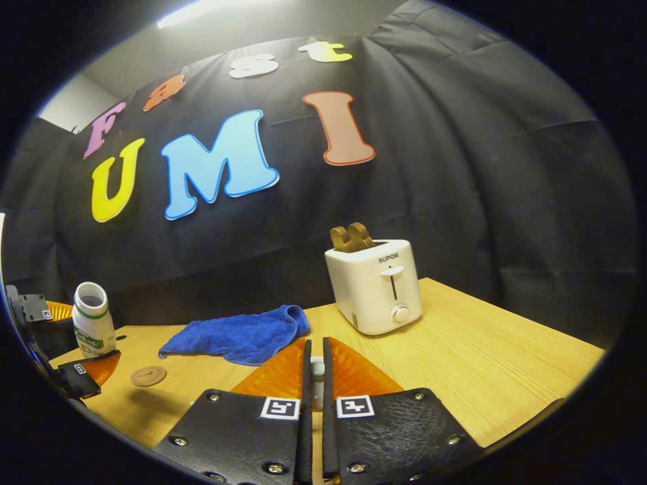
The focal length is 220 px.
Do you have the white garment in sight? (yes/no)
no
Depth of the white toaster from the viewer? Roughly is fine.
12 inches
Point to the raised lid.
No raised lid in view, so I can't say.
